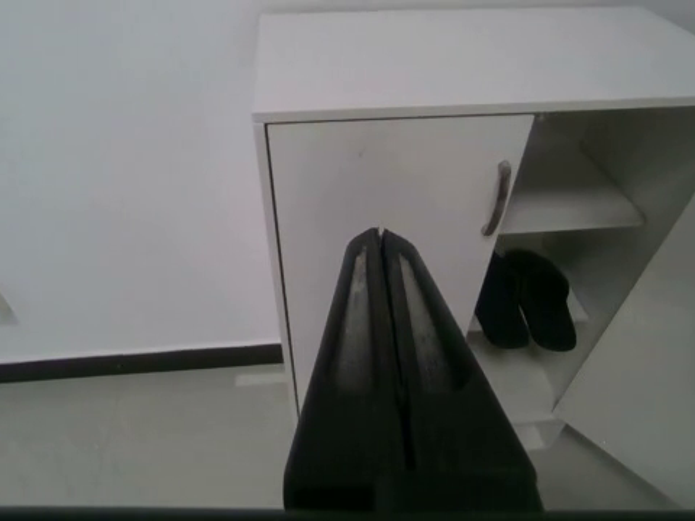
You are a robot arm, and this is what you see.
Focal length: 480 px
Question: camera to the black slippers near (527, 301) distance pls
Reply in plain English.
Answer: The range from the camera to the black slippers near (527, 301) is 788 mm.

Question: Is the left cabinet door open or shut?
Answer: The left cabinet door is shut.

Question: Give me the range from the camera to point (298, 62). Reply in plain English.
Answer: From the viewpoint of this photo, point (298, 62) is 453 mm away.

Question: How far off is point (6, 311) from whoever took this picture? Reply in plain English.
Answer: Point (6, 311) sits 902 mm from the camera.

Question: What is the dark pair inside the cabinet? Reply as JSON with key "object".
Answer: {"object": "slippers"}

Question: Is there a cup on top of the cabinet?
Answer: No, there is no cup on top of the cabinet.

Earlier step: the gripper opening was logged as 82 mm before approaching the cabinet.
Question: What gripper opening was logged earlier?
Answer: The logged gripper opening was 82 mm.

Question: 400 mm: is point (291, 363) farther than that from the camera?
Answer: Yes

